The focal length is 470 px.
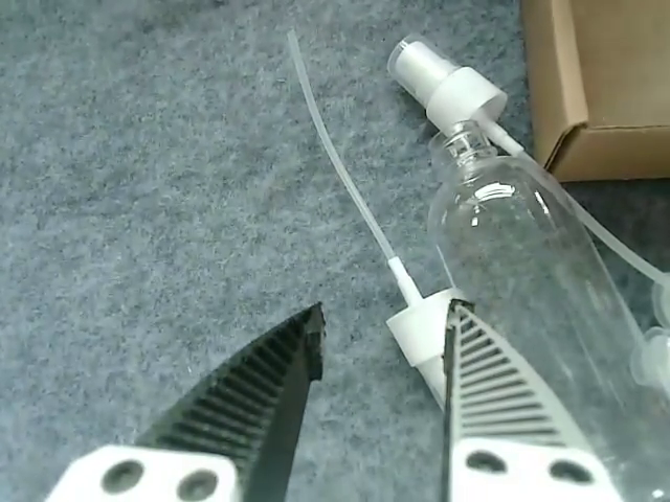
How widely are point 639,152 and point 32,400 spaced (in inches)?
9.09

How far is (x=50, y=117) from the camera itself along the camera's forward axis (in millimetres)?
217

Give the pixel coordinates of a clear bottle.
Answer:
(523, 260)

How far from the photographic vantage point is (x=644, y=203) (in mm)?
157

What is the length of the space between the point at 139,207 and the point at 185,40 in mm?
78

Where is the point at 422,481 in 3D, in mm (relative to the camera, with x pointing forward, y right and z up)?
(151, 28, -74)

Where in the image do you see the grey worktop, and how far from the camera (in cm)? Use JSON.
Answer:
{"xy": [127, 188], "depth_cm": 20.0}

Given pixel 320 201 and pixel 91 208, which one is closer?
pixel 320 201

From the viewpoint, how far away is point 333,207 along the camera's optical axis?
0.18 metres

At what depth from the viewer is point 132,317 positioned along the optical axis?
186 mm

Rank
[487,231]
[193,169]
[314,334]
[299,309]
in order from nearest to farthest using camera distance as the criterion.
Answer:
1. [314,334]
2. [487,231]
3. [299,309]
4. [193,169]

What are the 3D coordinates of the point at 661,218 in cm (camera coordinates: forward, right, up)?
(15.5, 10.7, 1.1)

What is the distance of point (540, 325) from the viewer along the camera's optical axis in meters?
0.14

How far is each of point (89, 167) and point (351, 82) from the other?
11.9 cm

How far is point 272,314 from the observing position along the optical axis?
174 mm

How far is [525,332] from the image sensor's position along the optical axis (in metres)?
0.14

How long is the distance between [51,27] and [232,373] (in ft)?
0.72

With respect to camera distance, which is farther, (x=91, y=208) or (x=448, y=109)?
(x=91, y=208)

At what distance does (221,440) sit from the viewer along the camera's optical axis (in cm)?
8.2
